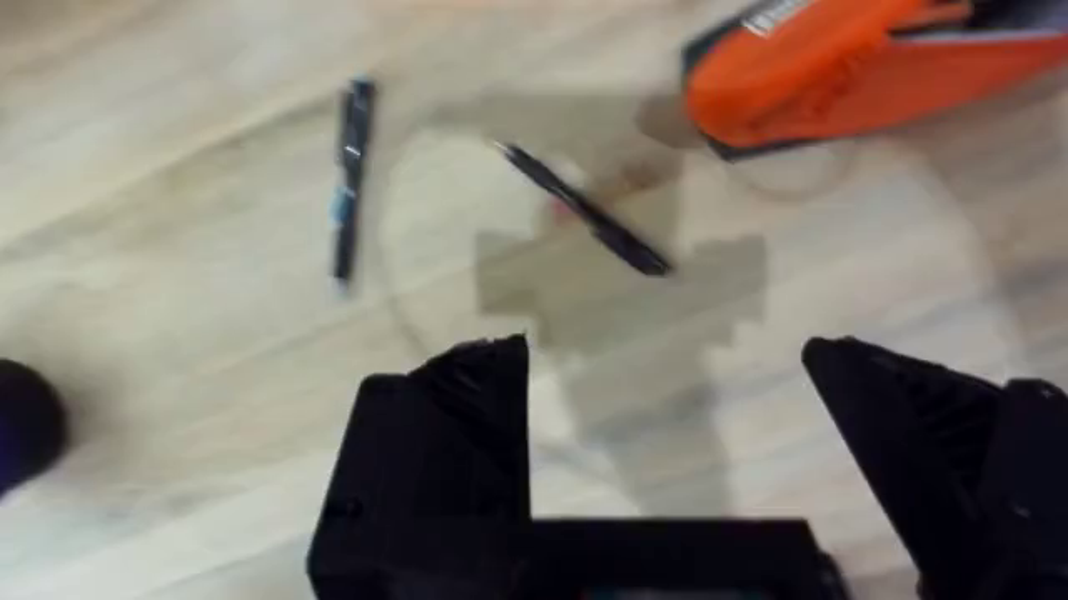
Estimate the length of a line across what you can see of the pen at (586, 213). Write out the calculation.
Actual size ≈ 14.1 cm
Endpoints: (494, 142), (664, 274)
Apparent size = √((664 - 494)² + (274 - 142)²) = 215 px
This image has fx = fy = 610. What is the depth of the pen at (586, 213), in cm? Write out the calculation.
Distance = focal length · actual size / apparent size = 610 · 14.1 / 215 = 40.0 cm
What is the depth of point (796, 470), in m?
0.433
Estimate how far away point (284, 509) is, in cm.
45.7
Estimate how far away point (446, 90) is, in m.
0.392
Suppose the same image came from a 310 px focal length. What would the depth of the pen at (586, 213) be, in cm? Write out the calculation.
Distance = focal length · actual size / apparent size = 310 · 14.1 / 215 = 20.3 cm
